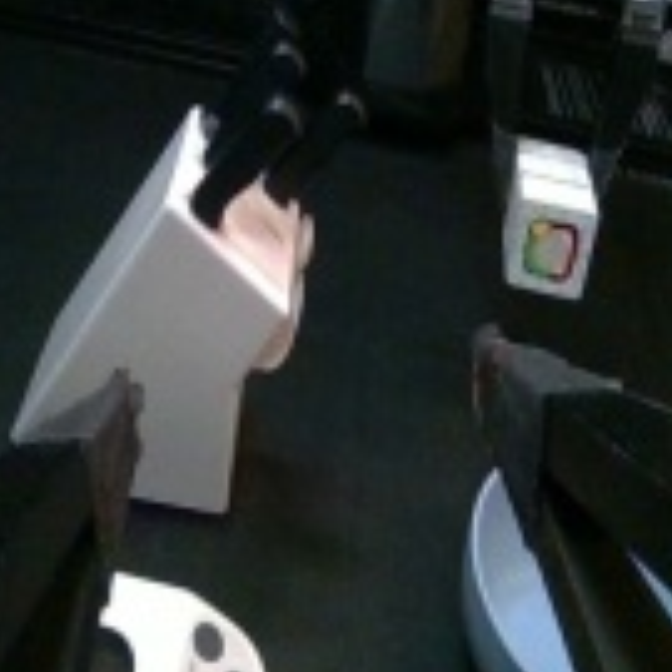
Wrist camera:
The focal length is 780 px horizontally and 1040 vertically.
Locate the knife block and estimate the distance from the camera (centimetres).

(196, 301), 35.3 centimeters

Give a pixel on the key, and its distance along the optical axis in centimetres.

I can't spot any key.

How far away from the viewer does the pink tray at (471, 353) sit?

I don't see a pink tray.

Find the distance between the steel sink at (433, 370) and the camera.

I can't see the steel sink here.

